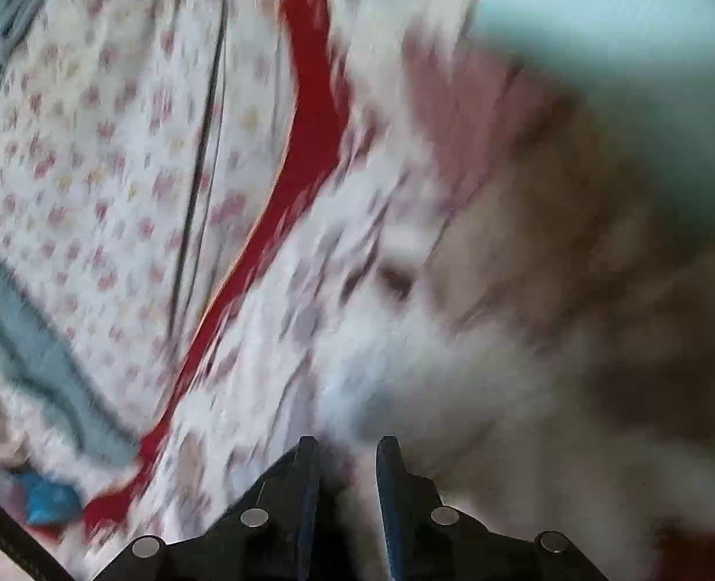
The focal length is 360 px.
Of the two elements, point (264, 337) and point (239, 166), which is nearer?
point (264, 337)

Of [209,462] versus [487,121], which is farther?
[209,462]

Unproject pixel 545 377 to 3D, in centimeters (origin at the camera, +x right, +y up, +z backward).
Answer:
(5.8, -2.4, -9.7)

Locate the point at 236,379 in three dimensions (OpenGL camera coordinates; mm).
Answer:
(-89, -63, -245)

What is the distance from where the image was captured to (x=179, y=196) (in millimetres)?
385

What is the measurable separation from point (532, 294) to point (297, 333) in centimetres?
13.5

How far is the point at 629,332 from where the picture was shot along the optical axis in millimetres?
73

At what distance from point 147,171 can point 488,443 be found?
469mm

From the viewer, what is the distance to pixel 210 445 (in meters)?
0.24

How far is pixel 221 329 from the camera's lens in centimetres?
33.1

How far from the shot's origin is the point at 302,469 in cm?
9.0

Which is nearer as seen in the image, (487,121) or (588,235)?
(588,235)

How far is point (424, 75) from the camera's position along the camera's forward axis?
0.438 ft

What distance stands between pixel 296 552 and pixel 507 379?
0.08m

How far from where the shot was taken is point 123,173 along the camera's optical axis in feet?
1.31

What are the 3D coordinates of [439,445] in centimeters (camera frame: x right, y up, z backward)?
(2.9, -5.2, -11.3)

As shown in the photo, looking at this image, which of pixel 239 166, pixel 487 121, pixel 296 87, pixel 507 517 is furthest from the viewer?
pixel 239 166

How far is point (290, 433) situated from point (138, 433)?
0.59 meters

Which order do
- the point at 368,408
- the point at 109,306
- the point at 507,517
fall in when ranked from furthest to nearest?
the point at 109,306 > the point at 368,408 > the point at 507,517

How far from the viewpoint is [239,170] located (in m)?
0.38

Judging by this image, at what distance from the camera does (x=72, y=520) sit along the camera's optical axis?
82.1 cm

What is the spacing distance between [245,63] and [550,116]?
0.36 m

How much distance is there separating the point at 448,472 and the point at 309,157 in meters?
0.30
